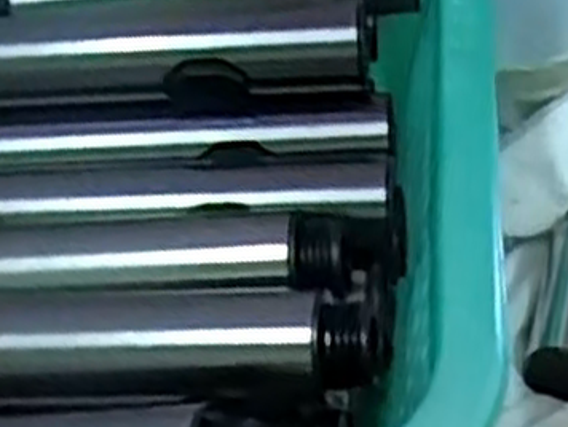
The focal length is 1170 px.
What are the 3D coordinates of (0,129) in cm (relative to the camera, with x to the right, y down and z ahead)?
(-8.1, -2.4, 33.7)

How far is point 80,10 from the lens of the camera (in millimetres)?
405

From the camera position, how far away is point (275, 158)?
32.0 centimetres

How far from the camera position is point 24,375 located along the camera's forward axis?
26.7 centimetres

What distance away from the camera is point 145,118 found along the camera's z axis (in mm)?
331

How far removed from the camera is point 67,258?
291 mm

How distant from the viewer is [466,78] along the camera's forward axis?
0.329m

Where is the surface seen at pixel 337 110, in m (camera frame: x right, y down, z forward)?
(0.015, -0.029, 0.327)

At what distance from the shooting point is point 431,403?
0.235 metres

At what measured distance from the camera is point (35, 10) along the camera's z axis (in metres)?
0.403

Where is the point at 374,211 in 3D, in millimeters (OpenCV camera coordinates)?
(23, -1, 302)

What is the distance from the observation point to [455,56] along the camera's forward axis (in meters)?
0.335

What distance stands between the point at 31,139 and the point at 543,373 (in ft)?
0.546
